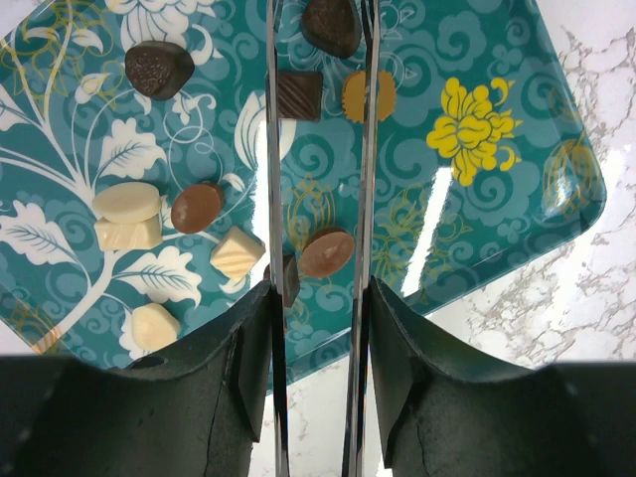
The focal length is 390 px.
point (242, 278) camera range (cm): 26.4
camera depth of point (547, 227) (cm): 24.6
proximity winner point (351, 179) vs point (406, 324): point (406, 324)
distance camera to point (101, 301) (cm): 27.3
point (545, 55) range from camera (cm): 20.2
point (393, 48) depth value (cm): 21.1
